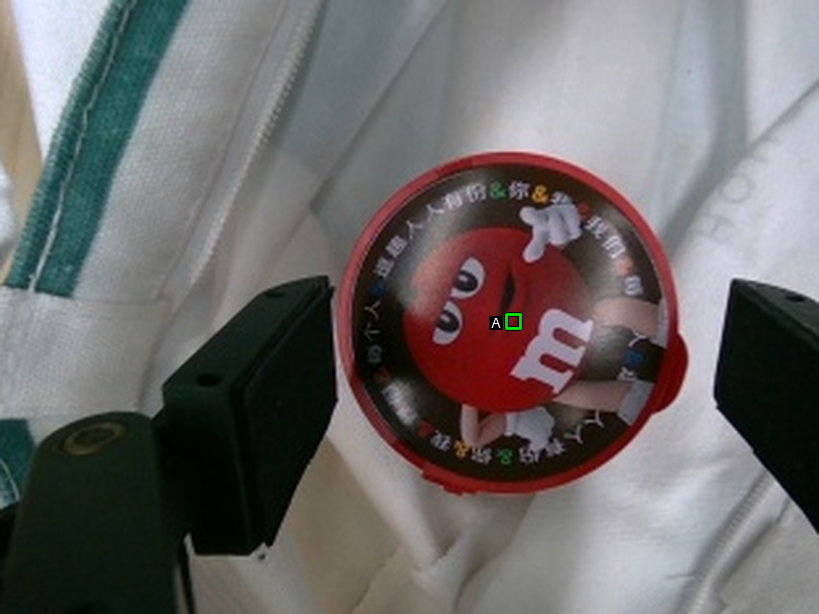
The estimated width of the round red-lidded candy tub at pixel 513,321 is 6.4 cm.
